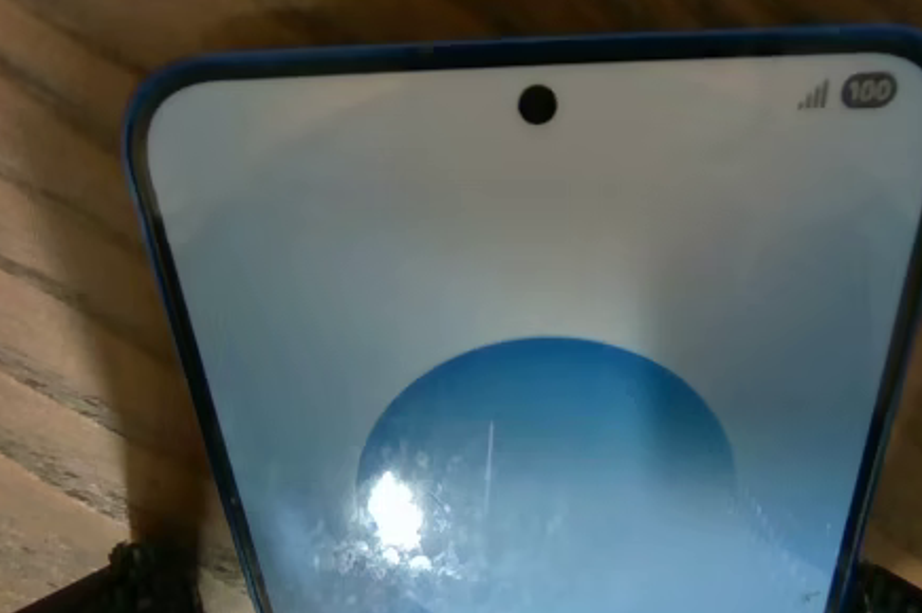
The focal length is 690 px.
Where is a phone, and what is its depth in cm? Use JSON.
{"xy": [540, 258], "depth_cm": 7.2}
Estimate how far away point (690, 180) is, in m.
0.069
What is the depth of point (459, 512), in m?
0.085
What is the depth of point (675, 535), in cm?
8.7
